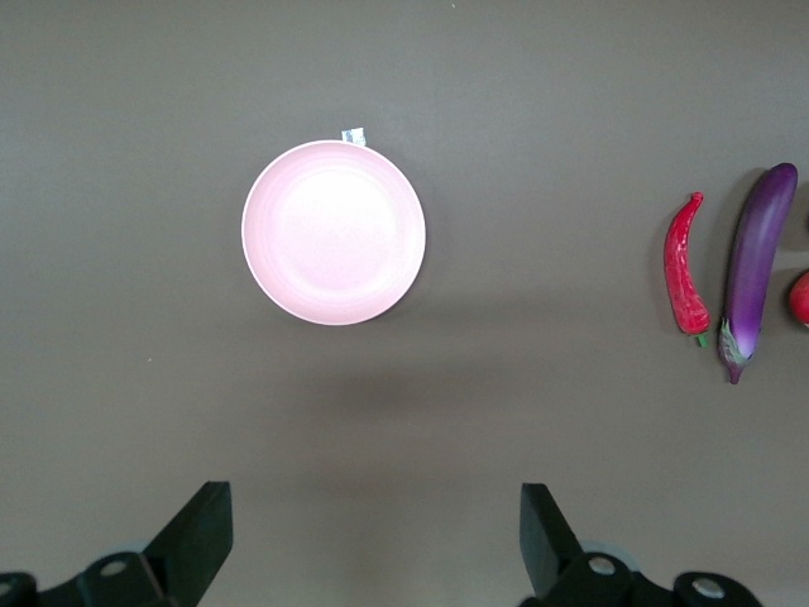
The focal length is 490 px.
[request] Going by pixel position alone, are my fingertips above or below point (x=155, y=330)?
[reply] below
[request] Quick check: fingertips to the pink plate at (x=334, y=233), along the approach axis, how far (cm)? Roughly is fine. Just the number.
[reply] 39
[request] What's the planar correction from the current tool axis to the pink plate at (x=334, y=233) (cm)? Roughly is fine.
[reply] left 7 and up 11
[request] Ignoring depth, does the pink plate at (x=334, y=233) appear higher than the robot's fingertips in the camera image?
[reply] yes
